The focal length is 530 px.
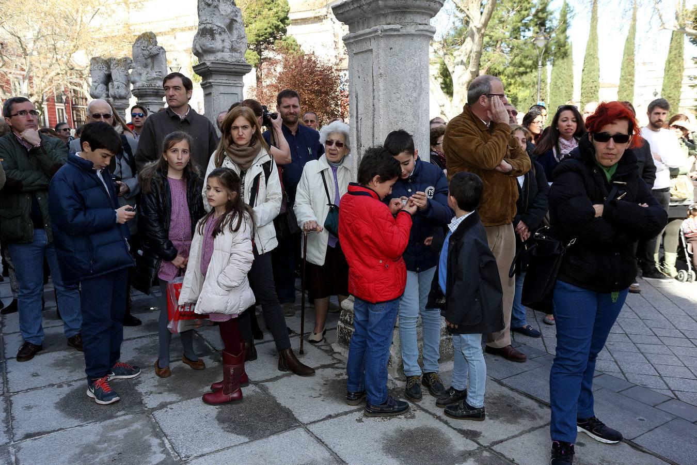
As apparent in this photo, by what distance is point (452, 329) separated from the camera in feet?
9.87

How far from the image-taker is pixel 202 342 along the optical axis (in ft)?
14.7

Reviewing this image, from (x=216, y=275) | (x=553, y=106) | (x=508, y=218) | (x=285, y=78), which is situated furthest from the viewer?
(x=553, y=106)

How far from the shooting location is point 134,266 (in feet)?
12.0

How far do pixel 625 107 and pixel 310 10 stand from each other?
3806cm

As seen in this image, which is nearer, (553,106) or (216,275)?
(216,275)

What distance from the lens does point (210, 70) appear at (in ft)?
22.0

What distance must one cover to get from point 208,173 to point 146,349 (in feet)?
5.75

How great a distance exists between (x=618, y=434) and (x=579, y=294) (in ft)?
2.92

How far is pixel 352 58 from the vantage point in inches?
150

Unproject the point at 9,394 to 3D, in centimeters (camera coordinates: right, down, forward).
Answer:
(-228, 109, 355)

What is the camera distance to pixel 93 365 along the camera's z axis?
346 centimetres

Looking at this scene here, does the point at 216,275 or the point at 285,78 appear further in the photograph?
the point at 285,78

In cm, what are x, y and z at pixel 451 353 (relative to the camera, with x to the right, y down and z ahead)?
(77, 91, 396)

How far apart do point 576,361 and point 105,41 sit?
29.9 meters

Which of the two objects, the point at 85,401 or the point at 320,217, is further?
the point at 320,217

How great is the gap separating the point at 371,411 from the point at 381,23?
2.51 m

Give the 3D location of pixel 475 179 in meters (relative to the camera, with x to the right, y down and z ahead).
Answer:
(0.72, -0.30, 3.00)

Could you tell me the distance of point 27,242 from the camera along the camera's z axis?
167 inches

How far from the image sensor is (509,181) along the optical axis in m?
3.81

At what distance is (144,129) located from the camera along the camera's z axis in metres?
4.90

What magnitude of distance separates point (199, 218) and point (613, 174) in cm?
272

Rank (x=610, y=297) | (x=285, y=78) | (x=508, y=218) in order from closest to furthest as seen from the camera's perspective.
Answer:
(x=610, y=297)
(x=508, y=218)
(x=285, y=78)
